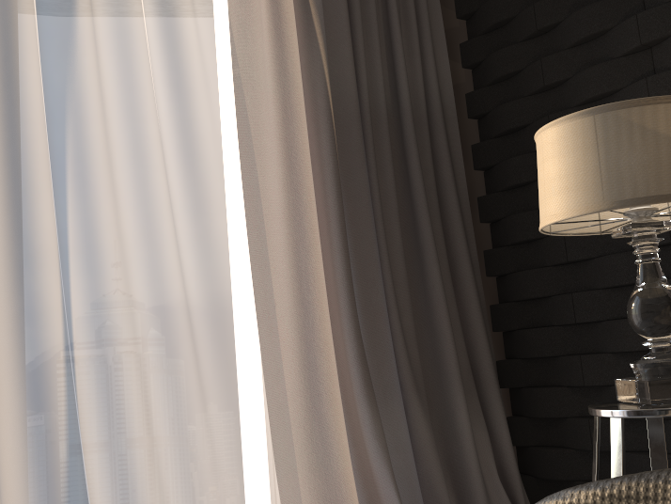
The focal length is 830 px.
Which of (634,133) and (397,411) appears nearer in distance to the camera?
(634,133)

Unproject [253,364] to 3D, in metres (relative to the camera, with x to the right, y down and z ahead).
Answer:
(-0.24, 0.33, 2.46)

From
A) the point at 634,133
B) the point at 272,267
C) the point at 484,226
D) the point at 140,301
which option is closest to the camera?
the point at 634,133

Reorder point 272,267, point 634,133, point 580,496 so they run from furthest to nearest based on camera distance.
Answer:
point 272,267 > point 634,133 > point 580,496

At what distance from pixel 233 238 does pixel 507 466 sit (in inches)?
48.0

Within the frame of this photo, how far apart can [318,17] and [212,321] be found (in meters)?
1.07

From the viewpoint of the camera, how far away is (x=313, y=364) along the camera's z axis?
2.52 m

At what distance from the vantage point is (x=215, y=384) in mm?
2412

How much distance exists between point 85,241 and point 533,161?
4.88 feet

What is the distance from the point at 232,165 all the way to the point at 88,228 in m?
0.51

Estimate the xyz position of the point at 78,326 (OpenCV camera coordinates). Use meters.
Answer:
(-0.66, 0.19, 2.18)

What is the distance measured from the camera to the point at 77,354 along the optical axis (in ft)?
7.12

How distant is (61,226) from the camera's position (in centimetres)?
219

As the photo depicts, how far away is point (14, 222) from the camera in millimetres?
2091

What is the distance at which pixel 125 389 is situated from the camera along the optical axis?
2.18 metres

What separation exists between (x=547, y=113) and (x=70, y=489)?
1856 mm

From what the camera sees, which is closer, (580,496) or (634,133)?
(580,496)

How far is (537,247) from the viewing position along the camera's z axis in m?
2.82

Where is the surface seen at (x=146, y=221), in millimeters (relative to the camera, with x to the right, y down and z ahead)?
(-519, -85, 2306)

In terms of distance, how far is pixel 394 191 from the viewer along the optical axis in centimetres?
286

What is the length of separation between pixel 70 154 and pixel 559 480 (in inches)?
72.8

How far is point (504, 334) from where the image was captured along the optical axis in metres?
2.98
